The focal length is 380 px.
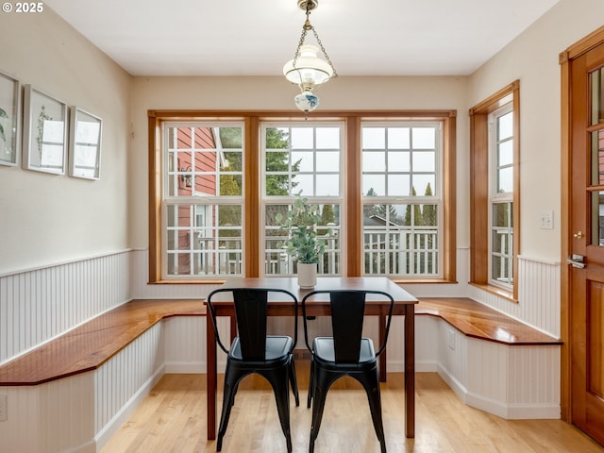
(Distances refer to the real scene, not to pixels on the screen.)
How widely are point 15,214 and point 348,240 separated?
2.53 meters

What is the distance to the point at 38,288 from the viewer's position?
231cm

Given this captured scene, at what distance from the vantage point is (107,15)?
2.55m

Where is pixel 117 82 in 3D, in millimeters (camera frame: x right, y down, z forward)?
(-1603, -1250, 3316)

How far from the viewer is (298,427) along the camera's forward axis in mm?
2281

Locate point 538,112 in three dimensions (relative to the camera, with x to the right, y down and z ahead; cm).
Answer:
(161, -77, 260)

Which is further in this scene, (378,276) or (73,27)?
(378,276)

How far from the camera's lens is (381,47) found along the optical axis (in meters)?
3.01

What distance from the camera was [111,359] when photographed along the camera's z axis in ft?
7.38

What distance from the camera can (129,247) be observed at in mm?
3574

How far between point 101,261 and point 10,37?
5.32ft

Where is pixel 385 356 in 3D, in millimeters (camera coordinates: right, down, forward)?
(654, 1016, 2988)

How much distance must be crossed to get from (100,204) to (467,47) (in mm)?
3172

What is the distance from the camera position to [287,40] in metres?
2.87

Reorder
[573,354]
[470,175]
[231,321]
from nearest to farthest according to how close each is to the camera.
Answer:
[573,354]
[231,321]
[470,175]

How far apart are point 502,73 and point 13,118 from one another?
3.38 meters

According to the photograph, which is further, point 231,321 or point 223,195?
point 223,195

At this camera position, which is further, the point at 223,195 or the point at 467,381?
the point at 223,195

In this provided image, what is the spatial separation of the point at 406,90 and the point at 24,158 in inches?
121

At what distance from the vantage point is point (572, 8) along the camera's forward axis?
2271mm

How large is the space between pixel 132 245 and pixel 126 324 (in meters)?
1.01

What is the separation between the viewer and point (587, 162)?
2184mm

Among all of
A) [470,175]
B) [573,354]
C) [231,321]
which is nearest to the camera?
[573,354]
